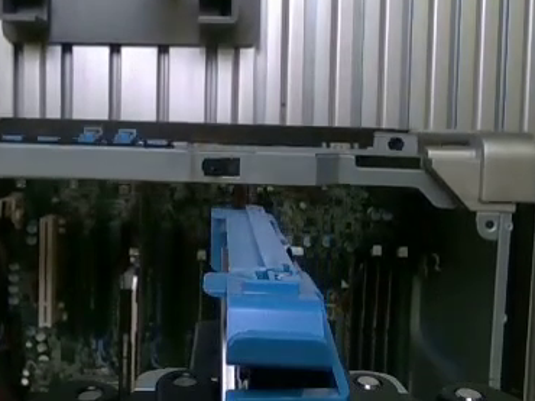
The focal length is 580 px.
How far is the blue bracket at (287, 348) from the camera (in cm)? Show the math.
Real size ≈ 2.1 cm
Endpoints: (226, 358), (333, 342)
Size in pixels = √((333 - 226)² + (358 - 342)²) = 108 px
Depth = focal length × real size / size in pixels = 580 × 2.1 / 108 = 11.3 cm
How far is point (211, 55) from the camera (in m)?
0.463
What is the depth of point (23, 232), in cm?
45.2
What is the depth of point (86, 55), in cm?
46.2
